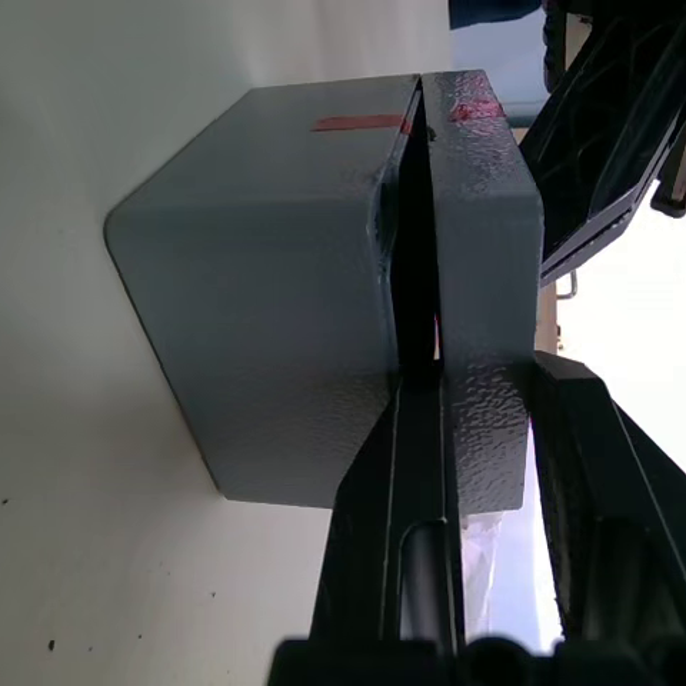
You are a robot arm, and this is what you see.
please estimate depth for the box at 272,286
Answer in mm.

About 84 mm.

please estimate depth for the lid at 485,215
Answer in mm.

About 79 mm.

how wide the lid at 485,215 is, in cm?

About 1.5 cm.

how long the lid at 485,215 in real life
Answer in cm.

About 10.3 cm.

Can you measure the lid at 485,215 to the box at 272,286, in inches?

About 1.3 in.

